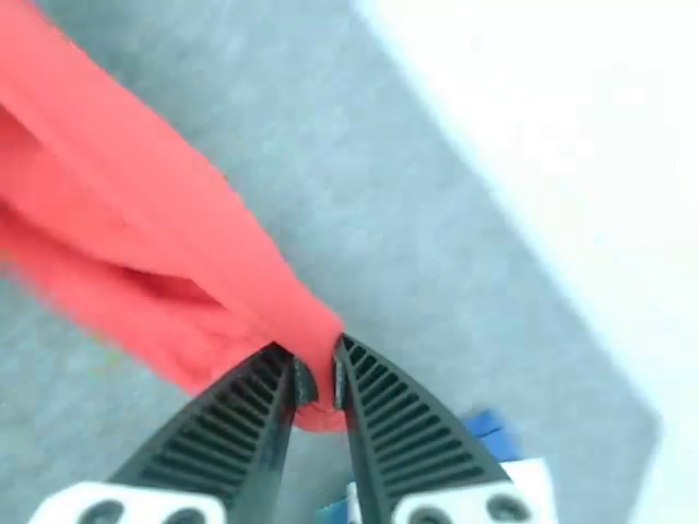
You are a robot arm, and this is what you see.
Is distance camera to pixel 208,106 smaller than 20 centimeters?
1. Yes
2. No
2. No
Camera distance of pixel 605,466?
1. 5.9 centimeters
2. 25.5 centimeters
3. 12.3 centimeters
4. 53.0 centimeters
4. 53.0 centimeters
Please tell me the depth of pixel 37,337 as seen from the camera.
1. 28.8 centimeters
2. 19.9 centimeters
3. 41.8 centimeters
1. 28.8 centimeters
Estimate the distance from the camera to pixel 629,215.
1. 32.6 centimeters
2. 91.6 centimeters
3. 46.0 centimeters
4. 64.9 centimeters
3. 46.0 centimeters
